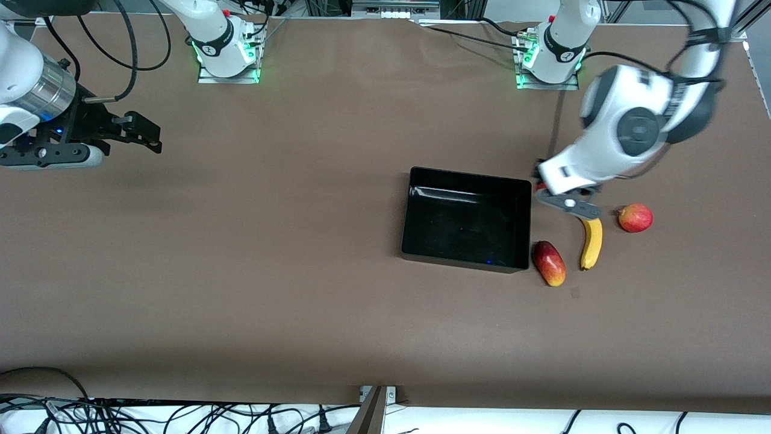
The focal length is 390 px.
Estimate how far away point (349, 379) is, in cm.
97.1
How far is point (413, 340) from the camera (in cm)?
100.6
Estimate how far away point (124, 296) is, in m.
1.038
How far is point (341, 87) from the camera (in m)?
1.251
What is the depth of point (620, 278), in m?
1.057
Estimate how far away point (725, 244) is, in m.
1.088
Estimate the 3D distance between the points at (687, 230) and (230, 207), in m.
1.291
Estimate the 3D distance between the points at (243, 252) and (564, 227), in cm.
89.8
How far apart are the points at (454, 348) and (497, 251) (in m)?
0.285
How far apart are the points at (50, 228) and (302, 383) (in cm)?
83.6
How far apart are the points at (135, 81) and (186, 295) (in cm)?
73.4
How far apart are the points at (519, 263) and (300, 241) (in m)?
0.596
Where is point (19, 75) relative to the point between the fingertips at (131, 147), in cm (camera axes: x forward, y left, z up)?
-24.0, -3.0, 3.8
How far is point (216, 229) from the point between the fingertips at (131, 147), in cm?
45.0
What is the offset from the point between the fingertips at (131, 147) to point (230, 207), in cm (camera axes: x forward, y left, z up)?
44.0, 0.1, -9.4
